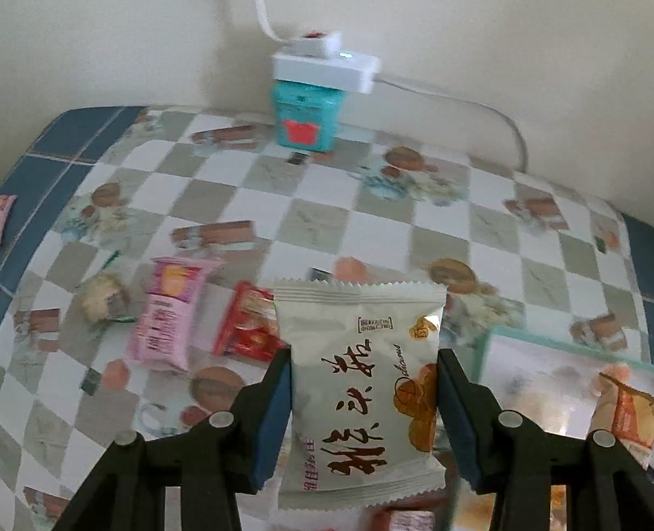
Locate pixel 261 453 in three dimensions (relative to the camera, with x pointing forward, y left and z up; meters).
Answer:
(0.074, 0.018, -0.048)

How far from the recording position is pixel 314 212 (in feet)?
1.145

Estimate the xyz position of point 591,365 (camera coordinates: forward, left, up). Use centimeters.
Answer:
(25.2, -27.0, -10.4)

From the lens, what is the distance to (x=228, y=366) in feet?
0.852

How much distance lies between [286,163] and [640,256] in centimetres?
54.7

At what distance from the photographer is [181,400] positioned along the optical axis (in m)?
0.242

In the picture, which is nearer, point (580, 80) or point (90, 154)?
point (580, 80)

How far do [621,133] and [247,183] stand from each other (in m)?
0.509

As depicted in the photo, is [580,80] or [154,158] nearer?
[580,80]

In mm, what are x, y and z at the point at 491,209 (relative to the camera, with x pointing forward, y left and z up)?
(365, -198, 69)

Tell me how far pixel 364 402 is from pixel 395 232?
254 millimetres

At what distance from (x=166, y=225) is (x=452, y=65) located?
1.230 ft

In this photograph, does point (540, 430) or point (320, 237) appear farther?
point (320, 237)

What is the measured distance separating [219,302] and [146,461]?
22.9cm

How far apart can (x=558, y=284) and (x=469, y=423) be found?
32.6cm

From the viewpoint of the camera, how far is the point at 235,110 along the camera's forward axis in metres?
0.447

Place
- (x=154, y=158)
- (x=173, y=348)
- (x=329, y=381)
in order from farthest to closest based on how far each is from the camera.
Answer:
1. (x=154, y=158)
2. (x=173, y=348)
3. (x=329, y=381)

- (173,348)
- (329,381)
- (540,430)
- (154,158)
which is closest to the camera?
(540,430)

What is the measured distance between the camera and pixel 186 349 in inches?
9.63

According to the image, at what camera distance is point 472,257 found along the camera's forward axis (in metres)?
0.326

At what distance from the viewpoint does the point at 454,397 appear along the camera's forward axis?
0.089m

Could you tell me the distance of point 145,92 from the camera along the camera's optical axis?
17.48 inches

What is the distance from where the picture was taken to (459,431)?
8.1cm
